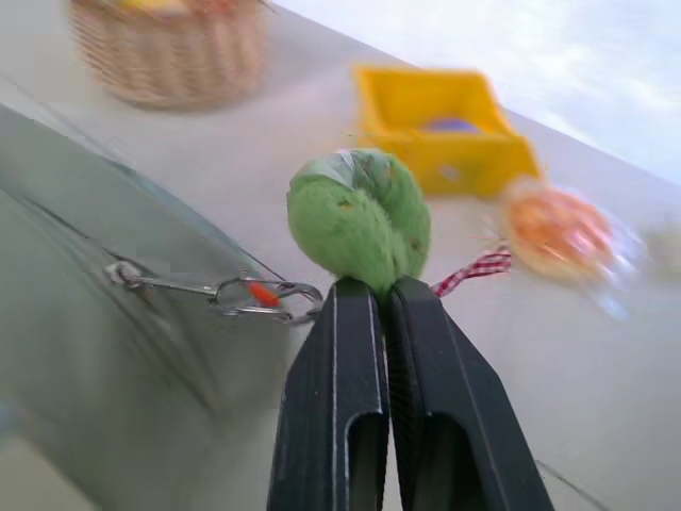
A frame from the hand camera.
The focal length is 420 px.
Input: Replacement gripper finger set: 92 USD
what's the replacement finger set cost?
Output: It costs 92 USD.
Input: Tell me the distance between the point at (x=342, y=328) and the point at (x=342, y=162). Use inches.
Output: 2.0
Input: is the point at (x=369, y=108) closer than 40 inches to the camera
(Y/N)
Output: Y
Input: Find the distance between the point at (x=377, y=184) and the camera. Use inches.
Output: 4.2
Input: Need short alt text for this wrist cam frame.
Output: Black gripper holding a green plush item above a table
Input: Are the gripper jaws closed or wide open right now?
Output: They're closed together, at the green fuzzy item.
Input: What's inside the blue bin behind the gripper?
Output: The bin is yellow, not blue, and there's something bluish-purple in it.
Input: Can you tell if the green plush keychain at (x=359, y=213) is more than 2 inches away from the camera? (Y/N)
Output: Y
